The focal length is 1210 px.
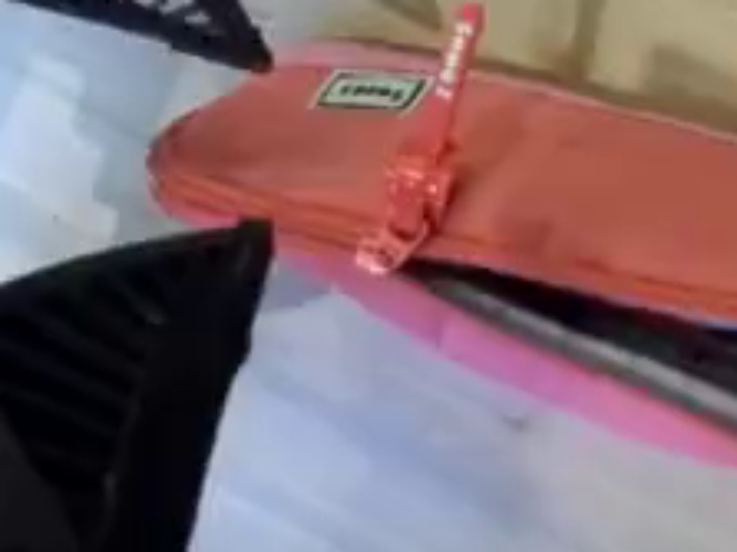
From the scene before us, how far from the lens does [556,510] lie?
438 millimetres

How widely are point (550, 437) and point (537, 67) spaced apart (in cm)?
13.1

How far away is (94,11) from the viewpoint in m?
0.321

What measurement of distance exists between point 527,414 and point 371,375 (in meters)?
0.062

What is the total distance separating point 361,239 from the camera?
329 millimetres

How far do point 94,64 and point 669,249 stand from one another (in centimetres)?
26.2

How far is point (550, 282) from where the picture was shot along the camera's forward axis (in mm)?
314

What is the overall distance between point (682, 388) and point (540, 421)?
12.4 centimetres

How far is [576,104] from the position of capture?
1.196 ft

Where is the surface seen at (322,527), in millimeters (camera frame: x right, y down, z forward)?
(-16, 96, 489)

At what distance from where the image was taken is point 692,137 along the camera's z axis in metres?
0.346

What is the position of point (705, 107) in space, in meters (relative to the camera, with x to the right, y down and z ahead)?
(0.106, -0.053, 0.370)

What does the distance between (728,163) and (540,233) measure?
63 mm

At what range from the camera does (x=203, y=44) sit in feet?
1.075

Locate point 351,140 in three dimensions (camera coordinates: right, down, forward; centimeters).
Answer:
(-0.5, -4.0, 36.1)

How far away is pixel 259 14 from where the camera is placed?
43.7cm

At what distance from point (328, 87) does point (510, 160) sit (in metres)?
0.076

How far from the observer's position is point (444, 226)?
12.78 inches
